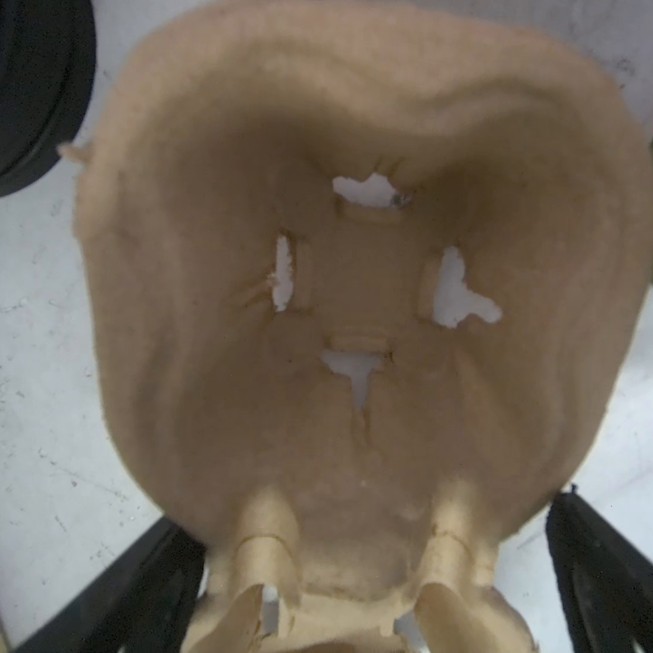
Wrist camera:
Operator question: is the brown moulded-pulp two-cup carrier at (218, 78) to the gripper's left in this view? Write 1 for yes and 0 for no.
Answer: 1
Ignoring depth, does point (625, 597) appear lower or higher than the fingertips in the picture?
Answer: lower
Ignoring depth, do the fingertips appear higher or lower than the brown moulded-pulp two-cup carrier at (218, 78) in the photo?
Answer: lower
